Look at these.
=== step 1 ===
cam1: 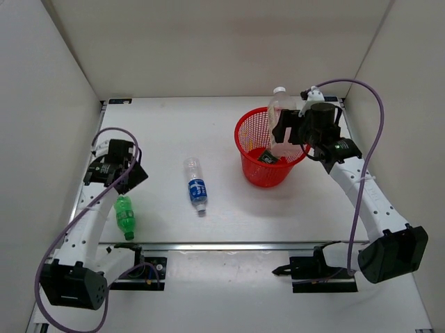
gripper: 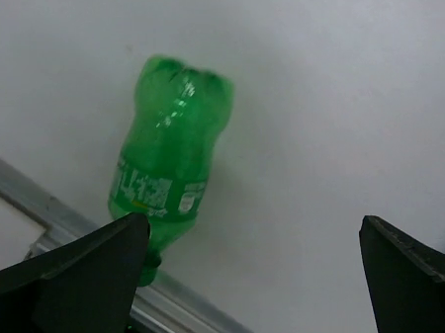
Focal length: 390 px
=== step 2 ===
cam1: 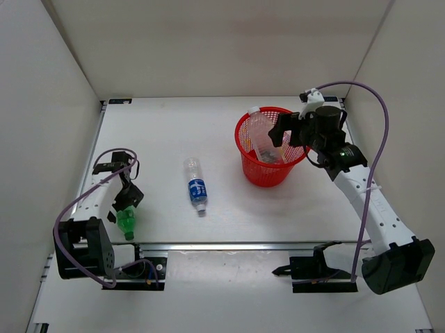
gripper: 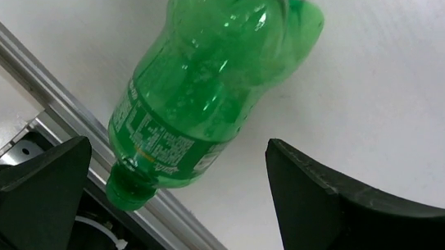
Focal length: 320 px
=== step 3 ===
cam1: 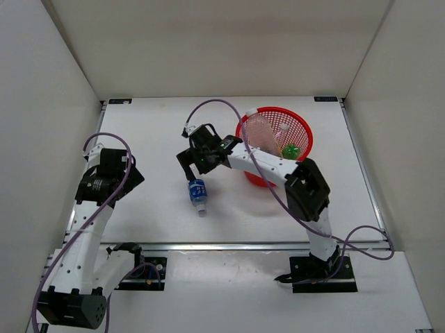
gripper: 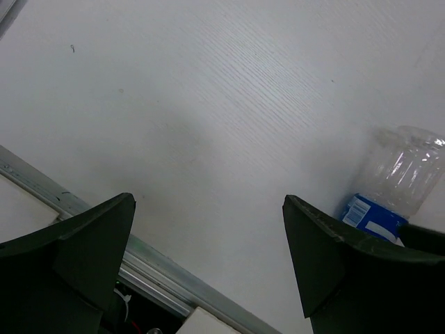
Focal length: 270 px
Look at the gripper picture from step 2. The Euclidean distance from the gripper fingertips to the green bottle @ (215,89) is 35 mm.
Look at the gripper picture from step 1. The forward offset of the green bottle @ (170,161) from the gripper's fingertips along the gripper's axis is 75 mm.
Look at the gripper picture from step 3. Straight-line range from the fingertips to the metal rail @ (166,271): 232 mm.
